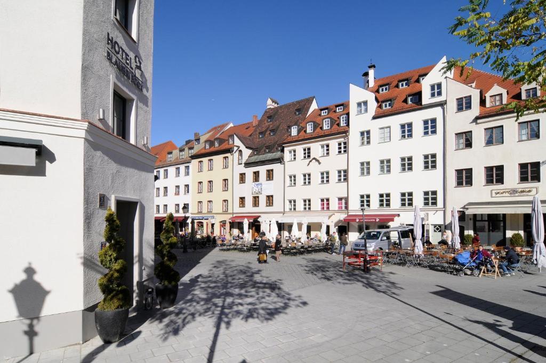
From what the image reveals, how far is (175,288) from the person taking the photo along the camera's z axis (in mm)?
10430

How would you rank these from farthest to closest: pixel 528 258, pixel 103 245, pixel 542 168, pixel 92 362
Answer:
pixel 542 168 > pixel 528 258 > pixel 103 245 > pixel 92 362

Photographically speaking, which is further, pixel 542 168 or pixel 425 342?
pixel 542 168

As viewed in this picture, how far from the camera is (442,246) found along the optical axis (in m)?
22.5

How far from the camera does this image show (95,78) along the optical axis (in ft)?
27.3

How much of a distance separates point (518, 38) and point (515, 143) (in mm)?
22451

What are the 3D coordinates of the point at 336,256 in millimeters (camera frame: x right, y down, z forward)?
(4472, 5302, 24703)

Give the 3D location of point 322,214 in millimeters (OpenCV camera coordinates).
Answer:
(5206, 3462, 36844)

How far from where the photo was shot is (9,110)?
22.9ft

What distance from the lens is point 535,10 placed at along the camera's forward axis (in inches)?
263

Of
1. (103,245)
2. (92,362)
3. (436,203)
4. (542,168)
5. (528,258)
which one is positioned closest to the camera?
(92,362)

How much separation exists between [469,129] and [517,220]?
7.74 m

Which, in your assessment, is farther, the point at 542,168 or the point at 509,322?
the point at 542,168

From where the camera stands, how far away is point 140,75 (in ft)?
36.7

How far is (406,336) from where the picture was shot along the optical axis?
25.5 ft

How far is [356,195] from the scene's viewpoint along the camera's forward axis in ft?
113

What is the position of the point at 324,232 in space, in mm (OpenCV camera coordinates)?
(4460, 4413, 30250)

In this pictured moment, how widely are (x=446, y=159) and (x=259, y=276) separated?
2073cm

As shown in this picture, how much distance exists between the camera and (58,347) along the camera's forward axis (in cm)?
709

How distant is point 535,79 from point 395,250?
50.6ft

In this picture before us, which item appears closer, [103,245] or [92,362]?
[92,362]

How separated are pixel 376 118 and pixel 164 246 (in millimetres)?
28037

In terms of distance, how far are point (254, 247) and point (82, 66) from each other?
73.8 feet
